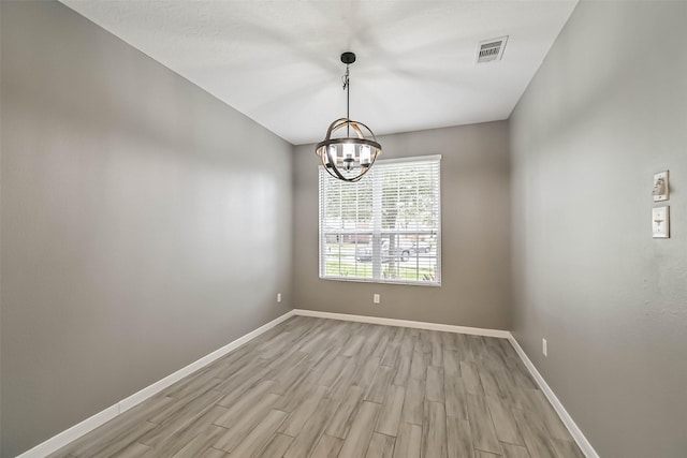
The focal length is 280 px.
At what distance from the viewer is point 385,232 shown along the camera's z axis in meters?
4.18

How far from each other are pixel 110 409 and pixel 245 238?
198 centimetres

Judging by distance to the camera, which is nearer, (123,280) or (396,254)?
(123,280)

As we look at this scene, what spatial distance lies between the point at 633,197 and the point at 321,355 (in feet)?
9.48

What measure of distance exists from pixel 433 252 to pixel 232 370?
9.39 feet

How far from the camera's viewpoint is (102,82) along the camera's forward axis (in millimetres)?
2039

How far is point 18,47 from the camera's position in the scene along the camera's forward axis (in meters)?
1.61

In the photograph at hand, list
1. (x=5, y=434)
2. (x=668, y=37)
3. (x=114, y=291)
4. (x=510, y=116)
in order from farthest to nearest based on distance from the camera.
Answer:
(x=510, y=116)
(x=114, y=291)
(x=5, y=434)
(x=668, y=37)

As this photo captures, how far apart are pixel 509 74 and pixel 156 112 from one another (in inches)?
127

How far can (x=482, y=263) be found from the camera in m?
3.73

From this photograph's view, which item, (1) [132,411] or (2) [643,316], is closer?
(2) [643,316]

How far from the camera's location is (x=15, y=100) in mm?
1606

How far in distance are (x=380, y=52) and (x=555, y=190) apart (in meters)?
1.79

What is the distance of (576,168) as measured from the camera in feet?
6.13

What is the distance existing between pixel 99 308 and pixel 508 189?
4.35 metres

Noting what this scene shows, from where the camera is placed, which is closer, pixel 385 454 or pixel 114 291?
pixel 385 454

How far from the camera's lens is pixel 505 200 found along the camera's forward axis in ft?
12.0

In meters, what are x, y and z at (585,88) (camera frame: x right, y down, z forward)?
(1.50, -0.87, 1.74)

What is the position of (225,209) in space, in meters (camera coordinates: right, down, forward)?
(-1.37, -0.22, 3.25)

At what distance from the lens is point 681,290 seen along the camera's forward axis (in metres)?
1.06

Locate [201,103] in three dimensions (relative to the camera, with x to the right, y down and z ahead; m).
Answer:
(-1.48, -1.30, 2.90)

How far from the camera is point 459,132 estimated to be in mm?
3863

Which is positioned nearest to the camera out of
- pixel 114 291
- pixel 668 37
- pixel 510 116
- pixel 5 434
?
pixel 668 37
